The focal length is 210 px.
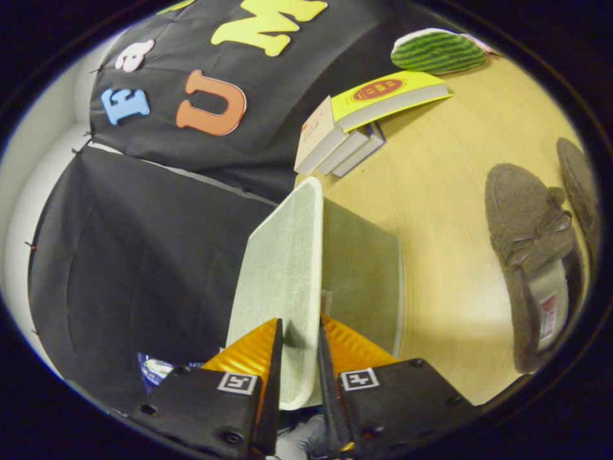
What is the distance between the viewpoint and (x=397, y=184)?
35.9 centimetres

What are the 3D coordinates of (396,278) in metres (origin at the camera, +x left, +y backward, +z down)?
(-0.126, -0.267, 0.076)

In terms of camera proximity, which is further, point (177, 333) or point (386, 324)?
point (177, 333)

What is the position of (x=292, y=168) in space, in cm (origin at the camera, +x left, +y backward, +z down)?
(6.1, -94.0, -33.1)

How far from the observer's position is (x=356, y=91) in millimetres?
412

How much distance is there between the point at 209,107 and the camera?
0.626 metres

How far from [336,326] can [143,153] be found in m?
1.252

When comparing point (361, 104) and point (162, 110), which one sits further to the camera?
point (162, 110)

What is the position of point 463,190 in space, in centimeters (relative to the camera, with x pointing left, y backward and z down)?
(-22.2, -22.8, -6.7)

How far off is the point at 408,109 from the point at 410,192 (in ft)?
0.884

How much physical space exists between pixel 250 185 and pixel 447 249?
1.015 meters

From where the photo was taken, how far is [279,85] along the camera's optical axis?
556 mm

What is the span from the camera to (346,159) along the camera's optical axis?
18.86 inches

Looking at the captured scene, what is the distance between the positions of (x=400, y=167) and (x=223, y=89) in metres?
0.688

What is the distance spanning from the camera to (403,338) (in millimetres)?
228

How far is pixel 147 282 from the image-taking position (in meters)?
0.739

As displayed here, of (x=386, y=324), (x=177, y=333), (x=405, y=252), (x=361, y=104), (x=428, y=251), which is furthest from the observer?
(x=177, y=333)

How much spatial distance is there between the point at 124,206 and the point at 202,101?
2.221 feet

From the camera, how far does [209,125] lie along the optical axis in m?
0.711

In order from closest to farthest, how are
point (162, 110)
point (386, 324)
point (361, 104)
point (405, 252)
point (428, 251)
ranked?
point (386, 324) < point (428, 251) < point (405, 252) < point (361, 104) < point (162, 110)

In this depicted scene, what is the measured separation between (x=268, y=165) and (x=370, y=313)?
0.887 m

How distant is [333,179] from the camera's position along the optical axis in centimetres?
59.1

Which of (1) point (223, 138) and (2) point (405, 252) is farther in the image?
(1) point (223, 138)
